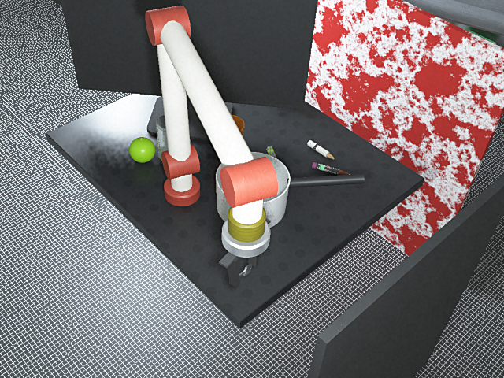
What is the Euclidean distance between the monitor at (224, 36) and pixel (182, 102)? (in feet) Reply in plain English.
Roughly 1 ft.
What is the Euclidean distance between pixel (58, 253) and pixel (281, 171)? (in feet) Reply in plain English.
Roughly 4 ft.
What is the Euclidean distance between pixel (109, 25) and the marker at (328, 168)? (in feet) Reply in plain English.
Roughly 2 ft.
